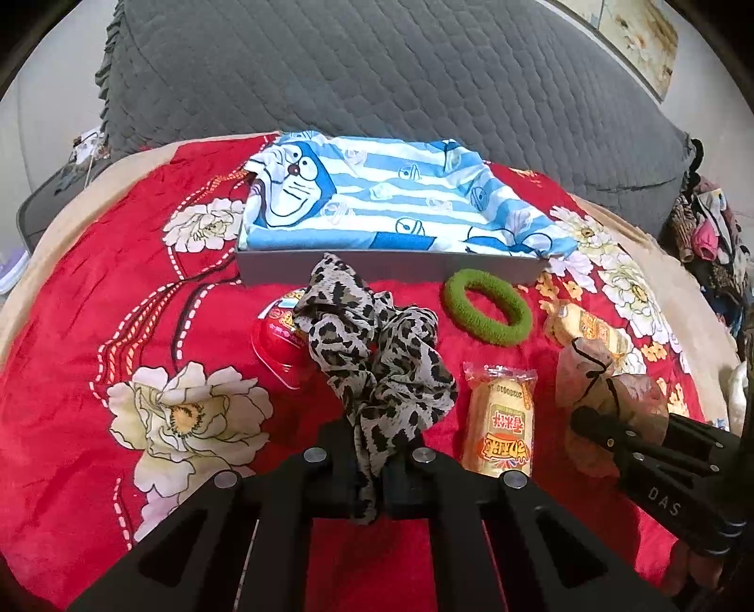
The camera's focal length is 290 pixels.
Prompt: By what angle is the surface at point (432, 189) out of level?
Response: 2 degrees.

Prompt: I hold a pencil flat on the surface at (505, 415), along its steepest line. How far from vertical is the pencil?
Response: 87 degrees.

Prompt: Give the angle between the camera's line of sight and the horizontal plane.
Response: 49 degrees.

